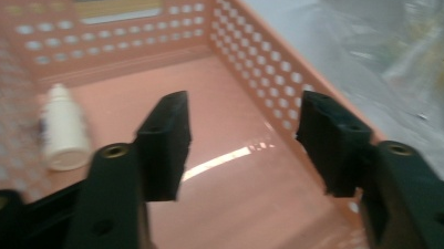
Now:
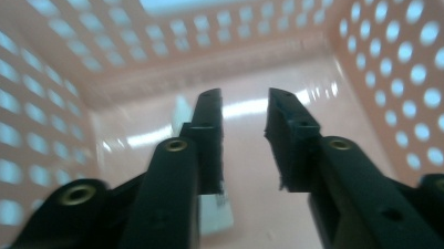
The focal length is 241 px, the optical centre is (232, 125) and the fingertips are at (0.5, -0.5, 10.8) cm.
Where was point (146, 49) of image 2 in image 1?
[84, 50]
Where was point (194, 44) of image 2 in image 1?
[117, 49]
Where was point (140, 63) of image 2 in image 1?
[77, 62]
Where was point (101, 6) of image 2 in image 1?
[52, 14]
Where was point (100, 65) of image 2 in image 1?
[47, 61]
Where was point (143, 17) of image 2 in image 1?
[80, 25]
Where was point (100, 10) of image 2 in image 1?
[51, 17]
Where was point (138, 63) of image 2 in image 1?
[76, 62]
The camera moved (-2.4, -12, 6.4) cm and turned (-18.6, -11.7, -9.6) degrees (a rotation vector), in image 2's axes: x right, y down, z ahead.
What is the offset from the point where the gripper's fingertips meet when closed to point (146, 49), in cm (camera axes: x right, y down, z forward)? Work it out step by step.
Match in image 1: (84, 50)
Lens distortion: small
Without the rotation = (84, 50) rotated by (18.6, 11.7, 9.6) degrees = (147, -59)
Parallax in y = -59 - 49 = -108 px
Pixels from centre = -59 - 125 = -184 px
Depth = (focal length × move down - pixels from centre × move ahead) / parallax = (241 × (-12) - (-184) × 6.4) / (-108) = (-2892 - (-1177.6)) / (-108) = -1714.4 / (-108) = 15.9 cm
Right of the camera = (x - centre x) × depth / focal length = (146 - 232) × 15.9 / 241 = -5.7 cm
Down from the camera = (y - centre y) × depth / focal length = (49 - 125) × 15.9 / 241 = -5.0 cm
From the fingertips = (right, down, depth) - fingertips = (-5.7, -5.0, 15.9) - (0.5, -0.5, 10.8) = (-6.2, -4.5, 5.1) cm
Would the fingertips close on that exact spot? no
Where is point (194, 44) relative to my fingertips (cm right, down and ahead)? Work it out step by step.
Match in image 1: (117, 49)
Lens distortion: small
Without the rotation = (117, 49) rotated by (18.6, 11.7, 9.6) degrees = (180, -58)
Parallax in y = -58 - 44 = -102 px
Pixels from centre = -58 - 125 = -183 px
Depth = (focal length × move down - pixels from centre × move ahead) / parallax = (241 × (-12) - (-183) × 6.4) / (-102) = (-2892 - (-1171.2)) / (-102) = -1720.8 / (-102) = 16.9 cm
Right of the camera = (x - centre x) × depth / focal length = (194 - 232) × 16.9 / 241 = -2.7 cm
Down from the camera = (y - centre y) × depth / focal length = (44 - 125) × 16.9 / 241 = -5.7 cm
From the fingertips = (right, down, depth) - fingertips = (-2.7, -5.7, 16.9) - (0.5, -0.5, 10.8) = (-3.2, -5.2, 6.1) cm
Would the fingertips close on that exact spot? no
